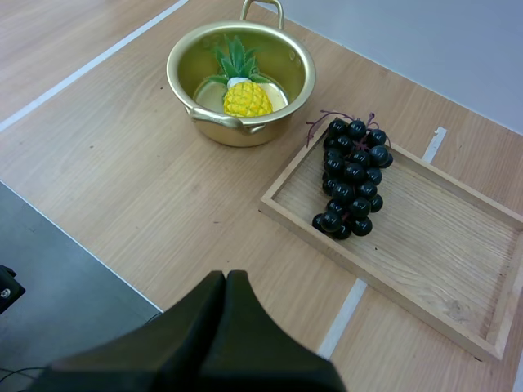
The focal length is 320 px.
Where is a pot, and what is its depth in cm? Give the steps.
Location: (283, 59)
Edges: (212, 22), (277, 135)
Span in pixels = √((277 − 212)² + (135 − 22)²) = 130 px
Actual span ≈ 15.9 cm
Depth = focal length × actual span / span in pixels = 320 × 15.9 / 130 = 39.1 cm
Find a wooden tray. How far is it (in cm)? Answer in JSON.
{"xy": [442, 251], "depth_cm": 33.6}
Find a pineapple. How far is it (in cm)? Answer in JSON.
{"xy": [246, 100], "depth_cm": 34.9}
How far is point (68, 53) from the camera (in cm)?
44.1
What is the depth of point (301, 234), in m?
0.333
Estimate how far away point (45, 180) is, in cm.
35.0
